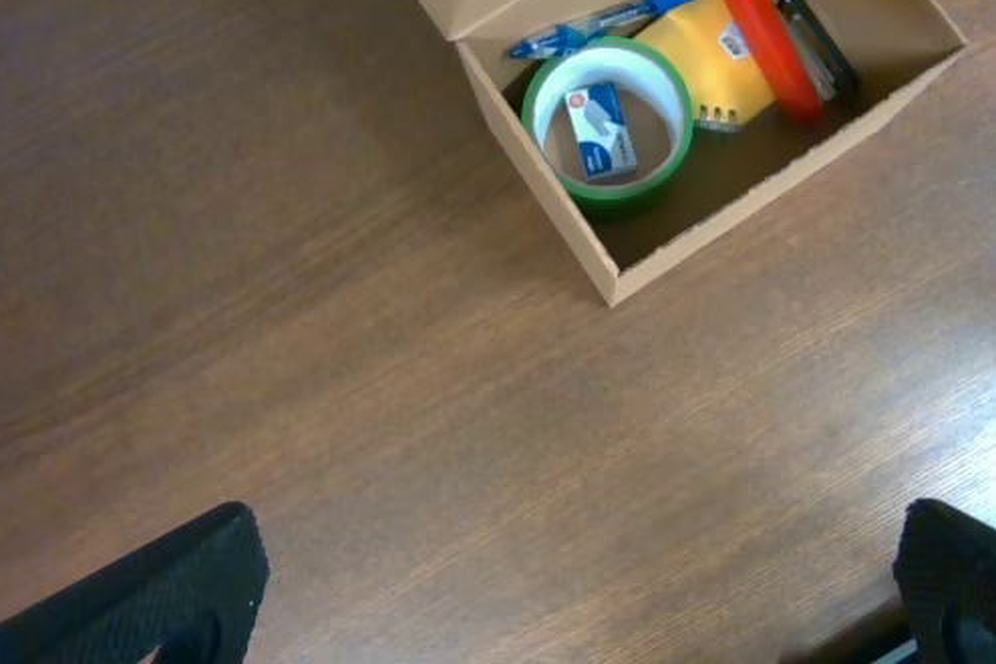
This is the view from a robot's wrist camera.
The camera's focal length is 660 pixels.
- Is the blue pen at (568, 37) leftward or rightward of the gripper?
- Left.
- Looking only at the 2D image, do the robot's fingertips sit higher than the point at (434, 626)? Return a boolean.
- True.
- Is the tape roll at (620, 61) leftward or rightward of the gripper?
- Right.
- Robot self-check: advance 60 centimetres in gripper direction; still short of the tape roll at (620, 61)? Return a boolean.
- False
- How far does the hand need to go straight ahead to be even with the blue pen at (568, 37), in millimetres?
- Roughly 291 millimetres.
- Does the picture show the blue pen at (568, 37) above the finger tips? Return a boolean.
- True.
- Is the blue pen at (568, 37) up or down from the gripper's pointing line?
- Up.
